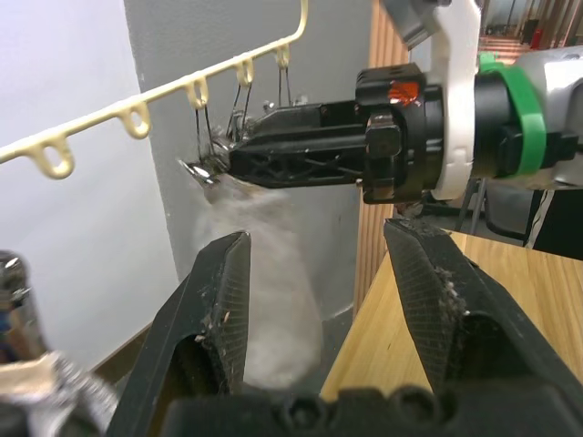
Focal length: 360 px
Query: Checking: how far is the clip at x=207, y=168 from pixel x=225, y=311? A rough figure will do. Spell it out.
Result: eleven centimetres
Query: How far back from the lens is pixel x=444, y=157? A rough figure will do. Spell it out.
Result: fifteen centimetres
Query: Which one is farther, camera-wise: pixel x=225, y=311 or pixel x=420, y=150?
Result: pixel x=420, y=150
Query: From pixel x=444, y=157, how far is pixel x=357, y=369? A rough figure will do. Spell it out.
Result: twenty-three centimetres
Query: Pixel x=357, y=369 farther than pixel x=547, y=60 by? A rough figure will do. Spell it out.
Result: seventeen centimetres
Query: How far off is the clip at x=207, y=168 from whoever took this picture? A rough figure will do. Spell it out.
Result: seventeen centimetres
